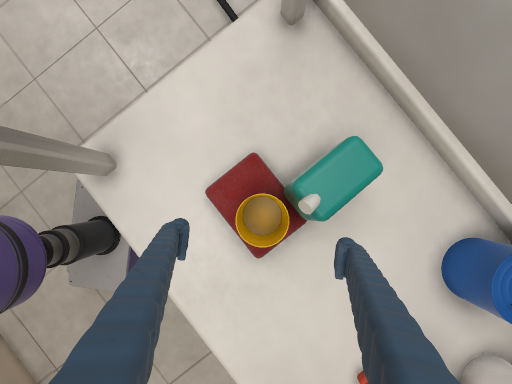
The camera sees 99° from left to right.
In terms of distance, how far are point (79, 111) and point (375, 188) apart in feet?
5.53

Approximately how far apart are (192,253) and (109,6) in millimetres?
1720

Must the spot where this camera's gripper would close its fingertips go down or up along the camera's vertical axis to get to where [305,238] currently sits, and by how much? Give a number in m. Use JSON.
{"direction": "down", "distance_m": 0.036}

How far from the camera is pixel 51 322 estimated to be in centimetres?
135.9

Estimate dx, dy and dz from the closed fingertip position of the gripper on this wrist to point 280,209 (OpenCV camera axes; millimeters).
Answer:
(46, -33, 180)

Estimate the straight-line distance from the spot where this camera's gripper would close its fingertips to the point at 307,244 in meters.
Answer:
0.24

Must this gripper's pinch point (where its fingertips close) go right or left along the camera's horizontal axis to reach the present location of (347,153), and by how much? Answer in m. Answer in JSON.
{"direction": "right", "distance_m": 0.151}

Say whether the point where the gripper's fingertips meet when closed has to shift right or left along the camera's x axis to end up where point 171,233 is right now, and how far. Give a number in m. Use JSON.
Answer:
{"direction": "left", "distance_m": 0.096}

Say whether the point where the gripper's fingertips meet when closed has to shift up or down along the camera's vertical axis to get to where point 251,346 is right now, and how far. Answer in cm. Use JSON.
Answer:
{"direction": "down", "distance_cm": 28.5}

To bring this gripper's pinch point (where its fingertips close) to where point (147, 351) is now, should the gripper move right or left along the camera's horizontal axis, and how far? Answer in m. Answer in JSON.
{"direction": "left", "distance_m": 0.044}

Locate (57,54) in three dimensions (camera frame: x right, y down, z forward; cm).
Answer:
(-123.5, -85.5, 136.7)

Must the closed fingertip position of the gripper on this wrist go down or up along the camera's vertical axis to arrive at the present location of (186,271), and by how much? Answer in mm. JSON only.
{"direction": "down", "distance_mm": 114}

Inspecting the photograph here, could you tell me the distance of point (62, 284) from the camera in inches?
53.47

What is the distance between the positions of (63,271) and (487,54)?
207.2 cm

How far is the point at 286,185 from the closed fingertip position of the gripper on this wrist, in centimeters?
19.3

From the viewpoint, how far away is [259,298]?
507mm

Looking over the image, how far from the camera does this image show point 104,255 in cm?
110.9

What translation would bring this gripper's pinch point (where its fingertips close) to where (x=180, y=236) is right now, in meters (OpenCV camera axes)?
(-0.094, -0.020, -0.042)

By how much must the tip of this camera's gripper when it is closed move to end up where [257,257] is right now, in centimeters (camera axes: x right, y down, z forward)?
(-0.4, 7.3, 18.8)

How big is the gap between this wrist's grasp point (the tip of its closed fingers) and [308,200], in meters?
0.12
